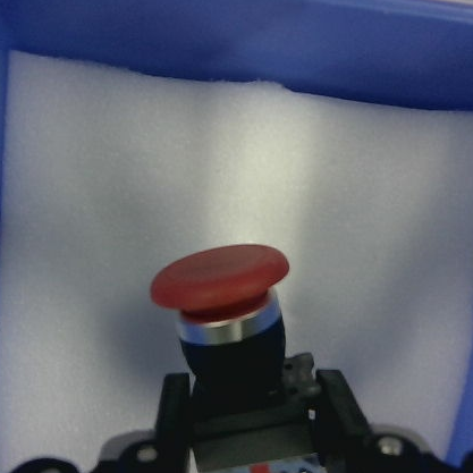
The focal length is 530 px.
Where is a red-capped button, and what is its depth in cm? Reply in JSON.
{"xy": [209, 284], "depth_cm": 13.5}
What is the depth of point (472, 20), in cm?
14.4
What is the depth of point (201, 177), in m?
0.181
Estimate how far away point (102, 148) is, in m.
0.176
